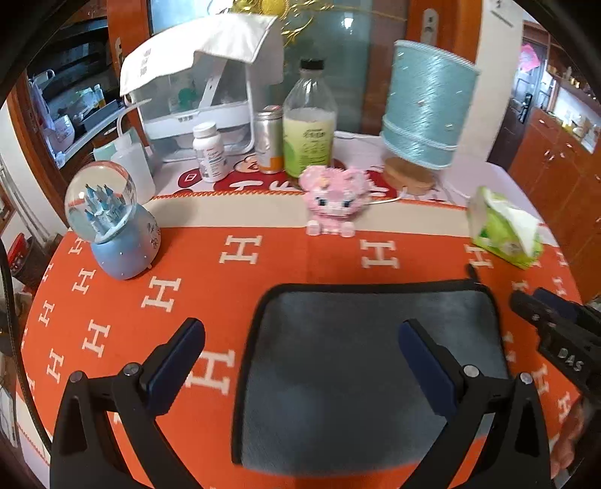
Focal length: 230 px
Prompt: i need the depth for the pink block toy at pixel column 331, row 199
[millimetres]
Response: 258 millimetres

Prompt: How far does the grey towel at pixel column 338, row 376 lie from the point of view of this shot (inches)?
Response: 7 inches

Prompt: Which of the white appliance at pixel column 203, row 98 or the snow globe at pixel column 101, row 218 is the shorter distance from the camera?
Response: the snow globe

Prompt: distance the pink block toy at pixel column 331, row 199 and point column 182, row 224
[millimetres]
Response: 215 millimetres

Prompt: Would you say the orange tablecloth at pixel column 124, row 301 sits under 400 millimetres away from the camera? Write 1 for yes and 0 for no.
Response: 1

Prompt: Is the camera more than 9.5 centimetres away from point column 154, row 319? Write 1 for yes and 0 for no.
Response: 1

